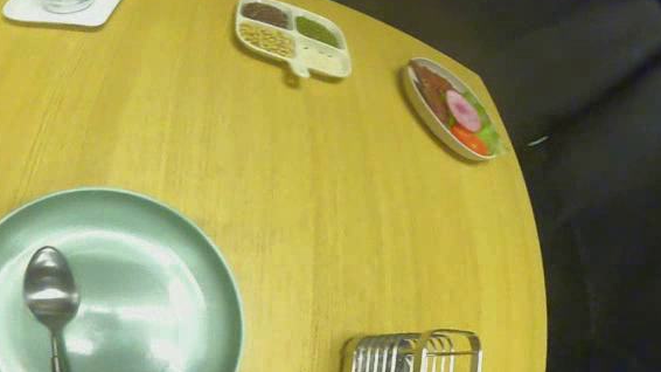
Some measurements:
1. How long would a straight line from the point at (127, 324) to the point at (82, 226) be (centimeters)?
9.0 cm
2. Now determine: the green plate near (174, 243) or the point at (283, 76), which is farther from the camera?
the point at (283, 76)
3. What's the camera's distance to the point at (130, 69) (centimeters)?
34.5 cm
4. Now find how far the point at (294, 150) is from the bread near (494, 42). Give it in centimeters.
I can't find the bread in this picture.
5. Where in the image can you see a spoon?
(55, 325)
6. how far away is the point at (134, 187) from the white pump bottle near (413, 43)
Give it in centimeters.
I don't see any white pump bottle in this image.
